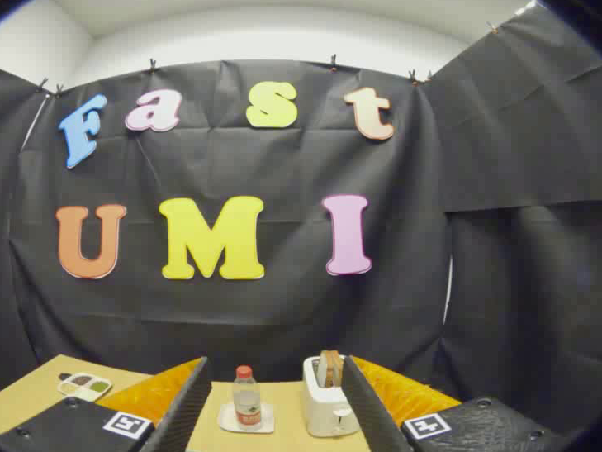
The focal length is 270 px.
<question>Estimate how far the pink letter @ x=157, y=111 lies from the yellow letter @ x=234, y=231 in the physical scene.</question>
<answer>Roughly 669 mm.</answer>
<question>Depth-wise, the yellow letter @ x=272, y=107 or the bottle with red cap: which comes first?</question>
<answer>The closer one is the bottle with red cap.</answer>
